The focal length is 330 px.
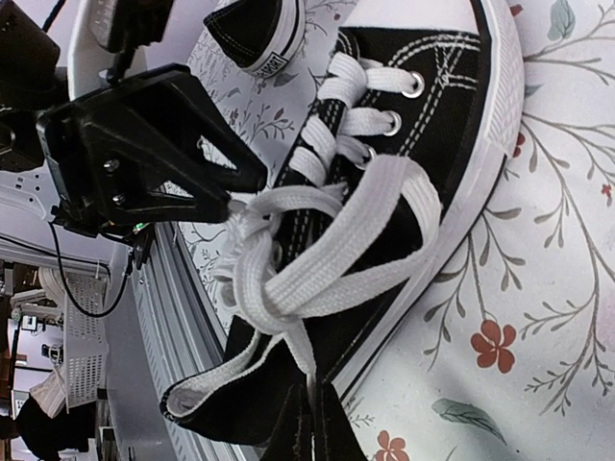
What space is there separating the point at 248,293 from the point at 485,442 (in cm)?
9.7

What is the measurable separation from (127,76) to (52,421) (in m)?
0.956

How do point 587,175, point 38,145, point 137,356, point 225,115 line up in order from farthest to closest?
point 137,356
point 225,115
point 38,145
point 587,175

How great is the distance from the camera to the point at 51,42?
0.471ft

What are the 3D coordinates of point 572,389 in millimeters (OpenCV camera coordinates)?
(82, 50, 71)

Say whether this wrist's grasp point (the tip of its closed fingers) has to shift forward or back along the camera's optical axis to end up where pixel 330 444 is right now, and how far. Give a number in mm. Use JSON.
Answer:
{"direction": "back", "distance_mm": 32}

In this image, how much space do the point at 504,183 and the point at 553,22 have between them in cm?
7.6

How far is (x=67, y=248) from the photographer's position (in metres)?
0.627

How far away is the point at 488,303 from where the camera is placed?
0.329 ft

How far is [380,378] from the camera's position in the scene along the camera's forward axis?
126 mm

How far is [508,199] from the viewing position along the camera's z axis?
0.101 meters

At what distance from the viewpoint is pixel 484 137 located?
0.090 metres

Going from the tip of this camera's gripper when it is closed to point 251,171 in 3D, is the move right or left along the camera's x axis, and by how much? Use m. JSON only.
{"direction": "left", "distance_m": 0.030}

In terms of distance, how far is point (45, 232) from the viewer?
0.580 metres

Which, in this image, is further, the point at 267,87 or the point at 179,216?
the point at 267,87

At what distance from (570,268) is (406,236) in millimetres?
57

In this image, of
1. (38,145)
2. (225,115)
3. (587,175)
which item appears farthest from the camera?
(225,115)

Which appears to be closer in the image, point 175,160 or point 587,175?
point 587,175

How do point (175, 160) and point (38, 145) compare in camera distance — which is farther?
point (38, 145)

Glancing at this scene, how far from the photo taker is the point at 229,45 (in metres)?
0.210

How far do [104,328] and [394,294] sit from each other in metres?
0.782

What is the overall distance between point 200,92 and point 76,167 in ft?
0.255

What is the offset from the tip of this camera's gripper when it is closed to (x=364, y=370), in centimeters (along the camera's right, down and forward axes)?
(2.1, 0.5, 3.0)

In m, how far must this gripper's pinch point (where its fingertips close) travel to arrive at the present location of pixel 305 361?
0.012

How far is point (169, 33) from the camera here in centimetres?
54.1

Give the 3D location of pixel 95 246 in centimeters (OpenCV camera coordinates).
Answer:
(-50.6, 4.2, 66.3)

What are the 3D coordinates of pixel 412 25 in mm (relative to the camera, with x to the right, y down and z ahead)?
(38, -75, 100)
